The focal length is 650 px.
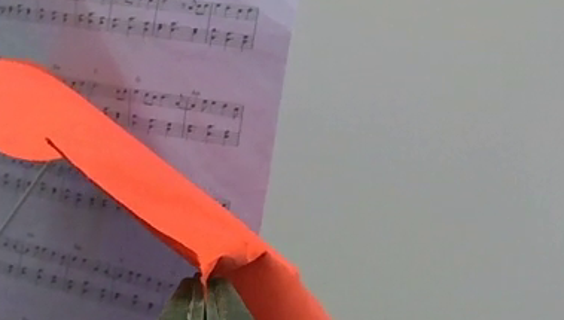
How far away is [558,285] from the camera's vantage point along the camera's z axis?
682 millimetres

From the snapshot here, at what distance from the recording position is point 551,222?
2.214 feet

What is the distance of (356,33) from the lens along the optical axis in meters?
0.71

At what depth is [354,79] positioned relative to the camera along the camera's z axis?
0.71m

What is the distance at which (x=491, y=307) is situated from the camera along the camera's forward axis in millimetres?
705

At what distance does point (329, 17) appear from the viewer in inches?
28.02

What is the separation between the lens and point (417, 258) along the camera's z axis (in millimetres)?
720

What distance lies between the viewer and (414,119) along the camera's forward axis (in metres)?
0.70

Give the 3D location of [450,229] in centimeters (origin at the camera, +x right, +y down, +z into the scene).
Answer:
(17.4, 7.3, 70.6)

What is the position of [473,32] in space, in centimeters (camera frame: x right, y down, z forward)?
(19.2, -13.0, 66.9)

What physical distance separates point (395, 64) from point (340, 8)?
0.09 m

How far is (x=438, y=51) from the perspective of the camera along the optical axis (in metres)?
0.68

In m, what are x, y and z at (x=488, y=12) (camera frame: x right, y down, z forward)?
(0.204, -0.148, 0.662)

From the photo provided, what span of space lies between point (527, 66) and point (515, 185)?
0.392 feet
